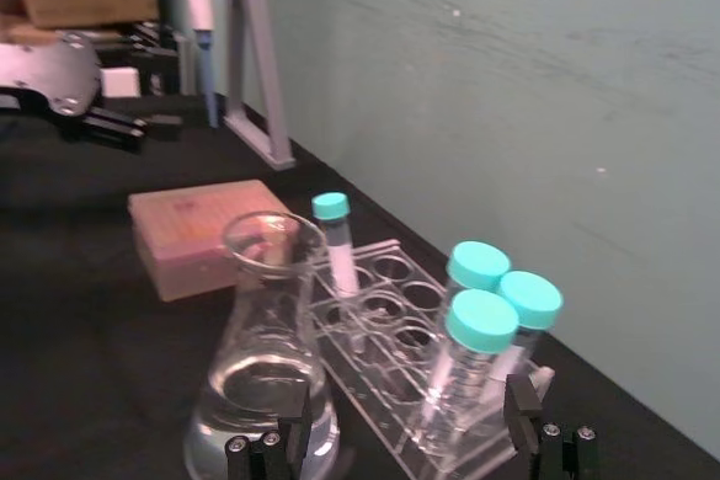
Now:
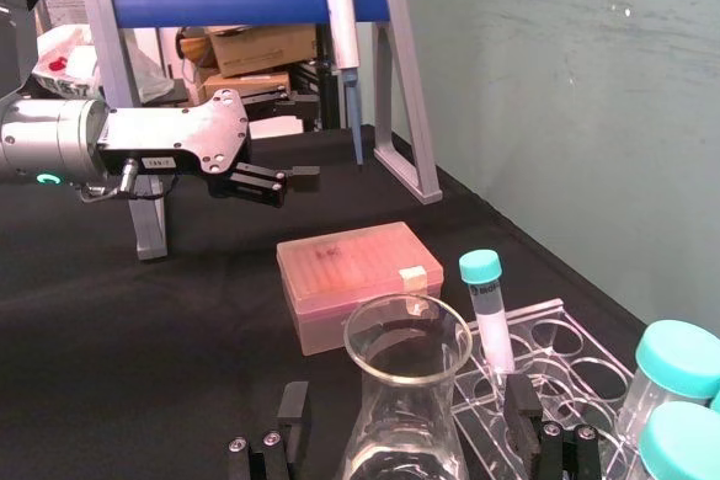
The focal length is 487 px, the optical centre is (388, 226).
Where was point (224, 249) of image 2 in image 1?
[64, 205]
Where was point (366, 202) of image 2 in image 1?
[218, 165]
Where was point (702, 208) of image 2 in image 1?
[509, 182]
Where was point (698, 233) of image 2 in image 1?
[506, 203]
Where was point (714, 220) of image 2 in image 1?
[517, 192]
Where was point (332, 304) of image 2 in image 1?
[192, 250]
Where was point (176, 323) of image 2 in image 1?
[13, 276]
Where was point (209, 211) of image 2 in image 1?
[42, 167]
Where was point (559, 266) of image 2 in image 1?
[396, 224]
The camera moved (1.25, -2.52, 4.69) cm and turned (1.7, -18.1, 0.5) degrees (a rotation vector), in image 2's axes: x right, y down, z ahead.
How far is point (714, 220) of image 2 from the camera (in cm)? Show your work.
Match in image 1: (517, 192)
Lens distortion: small
With the camera's turn undone = (517, 192) rotated by (-1.7, 18.1, -0.5) degrees = (703, 201)
Disparity in y = 201 − 220 = -19 px
Pixels from centre = 201 − 226 = -25 px
Depth = (focal length × move down − pixels from centre × move ahead) / disparity = (487 × (-2.52) − (-25) × 4.69) / (-19) = (-1227.24 − (-117.25)) / (-19) = -1109.99 / (-19) = 58.4 cm
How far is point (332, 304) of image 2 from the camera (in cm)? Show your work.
Match in image 1: (192, 250)
Lens distortion: small
With the camera's turn undone = (192, 250) rotated by (-1.7, 18.1, -0.5) degrees = (356, 263)
Disparity in y = 263 − 304 = -41 px
Pixels from centre = 263 − 226 = 37 px
Depth = (focal length × move down − pixels from centre × move ahead) / disparity = (487 × (-2.52) − 37 × 4.69) / (-41) = (-1227.24 − 173.53) / (-41) = -1400.77 / (-41) = 34.2 cm
